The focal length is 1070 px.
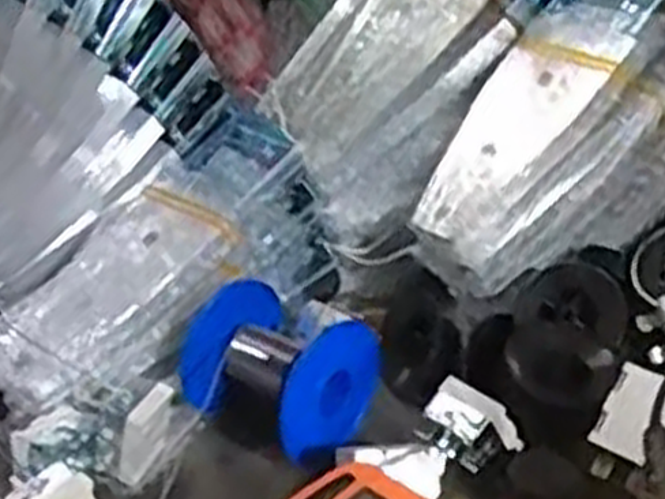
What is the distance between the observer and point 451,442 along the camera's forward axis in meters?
0.45

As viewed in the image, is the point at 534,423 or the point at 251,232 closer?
the point at 534,423

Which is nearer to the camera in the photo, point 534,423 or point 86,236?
point 534,423

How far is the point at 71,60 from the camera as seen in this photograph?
1.642ft

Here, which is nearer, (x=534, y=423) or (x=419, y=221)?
(x=534, y=423)

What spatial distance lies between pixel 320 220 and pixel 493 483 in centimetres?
17.3

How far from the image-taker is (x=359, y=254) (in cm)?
57.2

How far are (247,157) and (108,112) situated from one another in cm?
7.2

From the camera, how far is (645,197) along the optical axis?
1.753 feet

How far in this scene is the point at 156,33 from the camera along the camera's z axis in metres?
0.53

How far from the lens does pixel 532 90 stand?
0.53 m

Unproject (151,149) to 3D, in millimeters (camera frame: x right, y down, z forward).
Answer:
(-94, -52, 554)

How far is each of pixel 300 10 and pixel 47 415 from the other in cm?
26.5

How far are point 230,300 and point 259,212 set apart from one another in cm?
5.5

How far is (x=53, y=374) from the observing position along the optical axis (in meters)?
0.48

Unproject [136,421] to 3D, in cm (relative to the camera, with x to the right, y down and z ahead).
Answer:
(-8.4, 7.4, 46.0)

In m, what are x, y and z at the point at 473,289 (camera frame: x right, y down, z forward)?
(0.067, 0.019, 0.510)

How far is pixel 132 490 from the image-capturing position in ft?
1.55

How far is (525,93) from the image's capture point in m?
0.53

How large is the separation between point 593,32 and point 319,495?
276 mm

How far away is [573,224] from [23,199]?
26.5 centimetres
